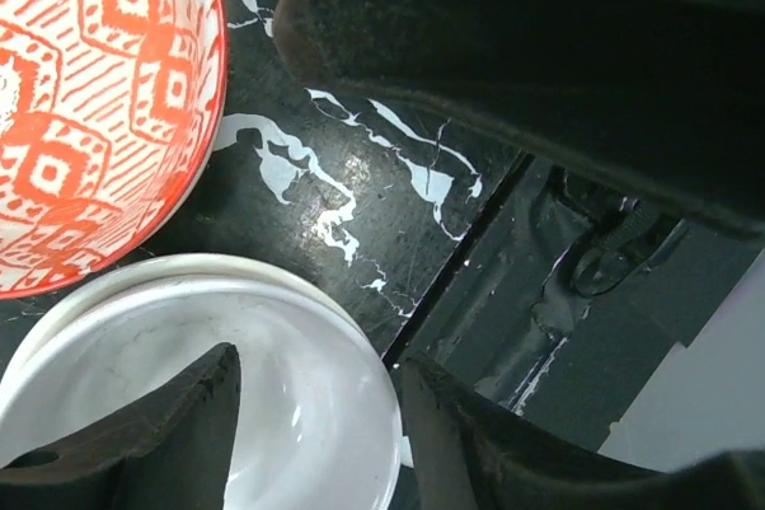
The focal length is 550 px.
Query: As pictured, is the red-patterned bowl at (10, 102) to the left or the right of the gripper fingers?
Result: left
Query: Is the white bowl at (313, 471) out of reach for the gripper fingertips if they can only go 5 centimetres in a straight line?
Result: no
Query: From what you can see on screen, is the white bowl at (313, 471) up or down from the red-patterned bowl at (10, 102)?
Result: down
